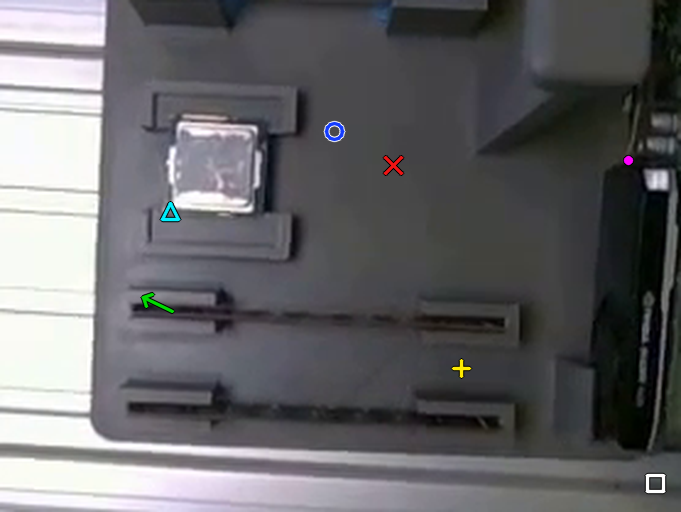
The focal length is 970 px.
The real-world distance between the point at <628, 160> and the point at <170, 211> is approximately 16 centimeters.
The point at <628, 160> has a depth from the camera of 32 centimeters.
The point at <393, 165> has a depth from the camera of 37 centimeters.
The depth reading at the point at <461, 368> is 37 centimeters.
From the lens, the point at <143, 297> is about 34 centimeters away.
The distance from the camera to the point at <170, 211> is 36 centimeters.
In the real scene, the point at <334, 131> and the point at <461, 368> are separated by 10 centimeters, point to point.
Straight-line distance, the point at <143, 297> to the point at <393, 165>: 11 centimeters.
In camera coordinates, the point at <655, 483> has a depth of 38 centimeters.
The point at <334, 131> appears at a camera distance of 37 centimeters.
